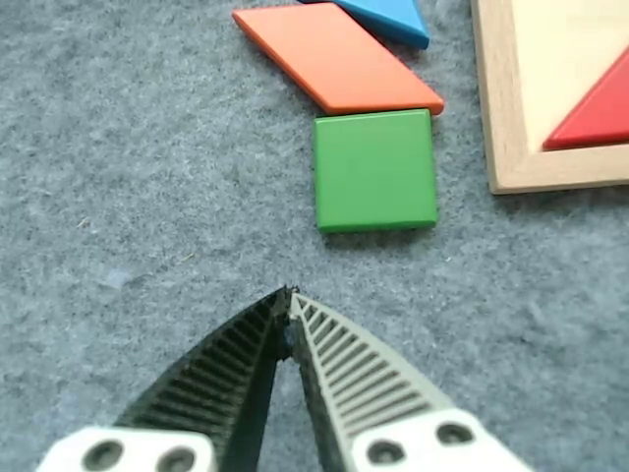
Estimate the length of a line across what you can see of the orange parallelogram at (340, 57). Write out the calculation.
Real size ≈ 2.6 cm
Edges: (307, 94), (365, 30)
Size in the image = √((365 - 307)² + (94 - 30)²) = 86 px
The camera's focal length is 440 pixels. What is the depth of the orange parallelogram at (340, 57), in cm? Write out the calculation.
Depth = focal length · real size / size in the image = 440 · 2.6 / 86 = 13.3 cm
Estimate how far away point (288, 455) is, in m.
0.134
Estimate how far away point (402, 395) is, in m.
0.085
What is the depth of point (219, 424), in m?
0.082
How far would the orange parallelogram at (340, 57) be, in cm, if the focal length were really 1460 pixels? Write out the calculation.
Depth = focal length · real size / size in the image = 1460 · 2.6 / 86 = 44.1 cm
